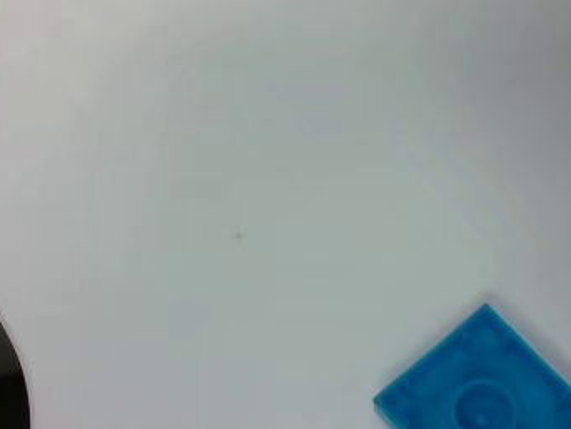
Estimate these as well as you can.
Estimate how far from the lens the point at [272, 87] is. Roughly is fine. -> 25 cm
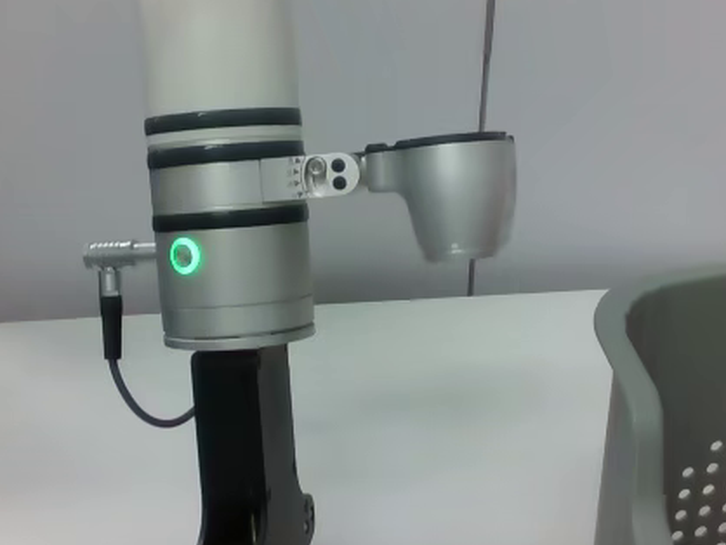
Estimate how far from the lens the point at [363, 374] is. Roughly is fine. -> 66 cm
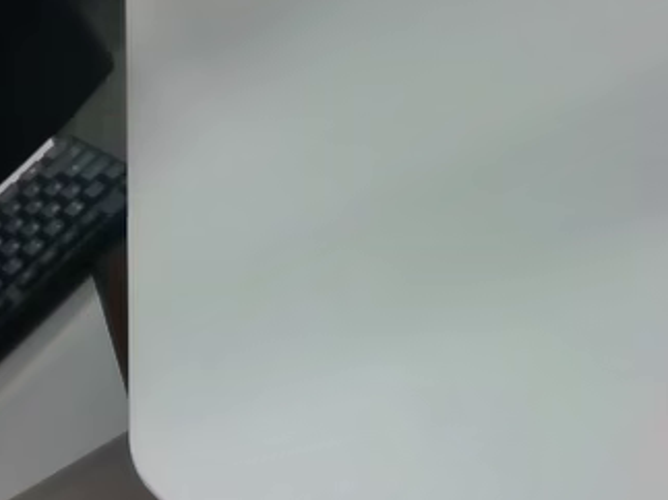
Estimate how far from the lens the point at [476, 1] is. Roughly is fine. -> 50 cm
